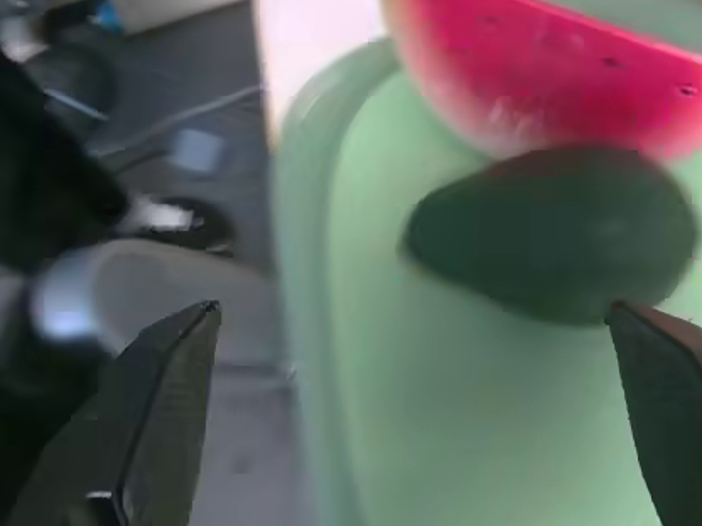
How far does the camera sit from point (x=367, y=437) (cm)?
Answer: 21.6 cm
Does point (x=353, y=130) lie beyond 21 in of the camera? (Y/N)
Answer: N
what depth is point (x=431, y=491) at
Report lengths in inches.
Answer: 8.1 in
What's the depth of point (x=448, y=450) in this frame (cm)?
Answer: 20.9 cm
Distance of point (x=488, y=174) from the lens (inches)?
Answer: 9.0 in
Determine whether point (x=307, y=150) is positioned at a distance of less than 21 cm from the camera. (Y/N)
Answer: N
